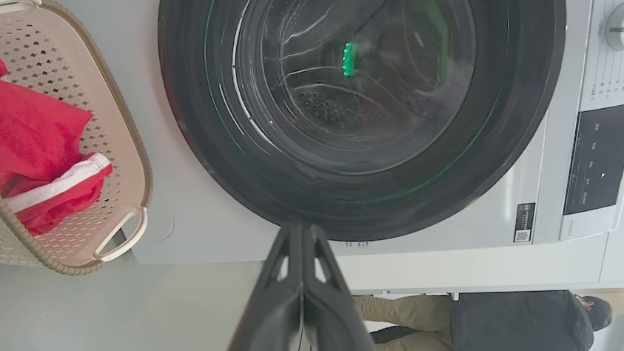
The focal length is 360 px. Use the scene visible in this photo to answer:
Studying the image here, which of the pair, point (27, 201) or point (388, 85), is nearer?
point (27, 201)

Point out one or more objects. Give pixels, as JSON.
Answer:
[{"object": "person", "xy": [499, 343]}]

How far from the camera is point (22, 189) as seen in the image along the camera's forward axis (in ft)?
1.164

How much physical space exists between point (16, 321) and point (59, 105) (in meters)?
0.289

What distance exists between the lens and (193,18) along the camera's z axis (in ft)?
1.368

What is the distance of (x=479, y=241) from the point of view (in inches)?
20.84

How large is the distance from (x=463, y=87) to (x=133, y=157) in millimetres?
439

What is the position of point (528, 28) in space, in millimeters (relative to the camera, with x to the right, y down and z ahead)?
(230, -156, 389)

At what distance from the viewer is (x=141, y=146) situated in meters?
0.496

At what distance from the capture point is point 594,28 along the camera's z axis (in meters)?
0.416

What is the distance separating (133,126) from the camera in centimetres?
48.9

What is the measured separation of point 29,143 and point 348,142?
1.208 ft

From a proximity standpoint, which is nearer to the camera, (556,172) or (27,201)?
(27,201)

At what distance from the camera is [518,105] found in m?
0.421

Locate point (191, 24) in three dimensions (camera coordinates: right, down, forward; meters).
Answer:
(-0.138, -0.173, 0.420)

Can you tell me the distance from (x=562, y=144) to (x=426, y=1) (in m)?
0.256

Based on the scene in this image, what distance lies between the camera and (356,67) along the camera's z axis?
18.86 inches
